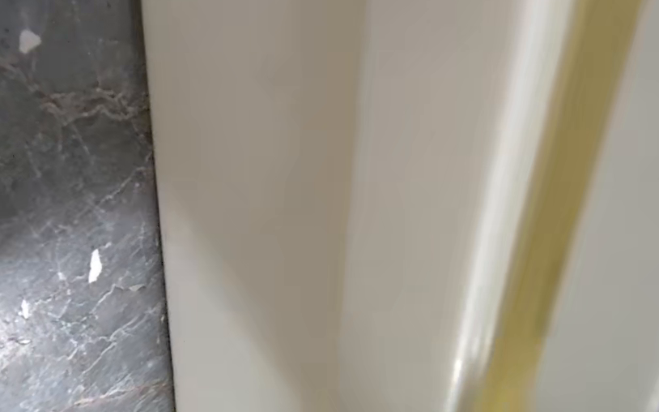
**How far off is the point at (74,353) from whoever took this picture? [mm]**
112 mm

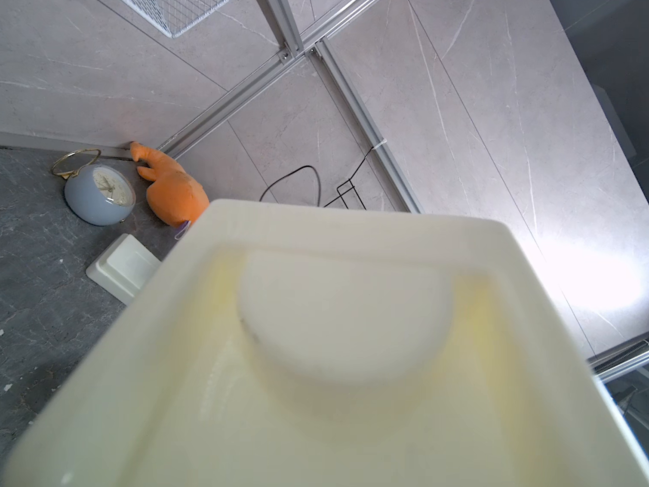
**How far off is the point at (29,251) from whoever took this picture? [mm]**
345 mm

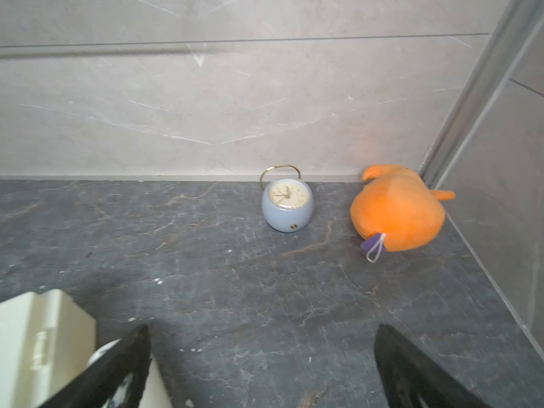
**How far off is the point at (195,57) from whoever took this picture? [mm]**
353 mm

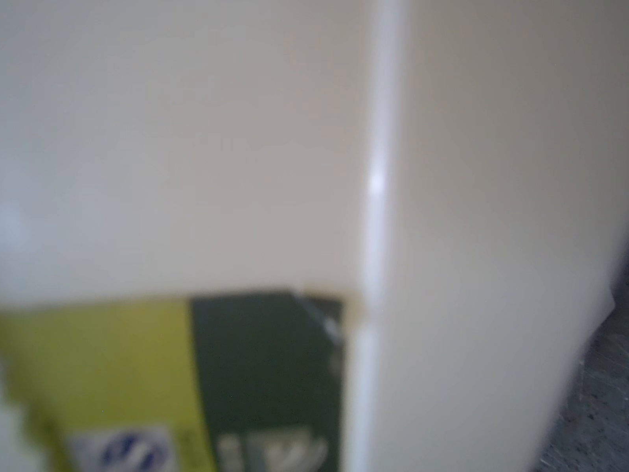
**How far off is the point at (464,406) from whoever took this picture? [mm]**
126 mm

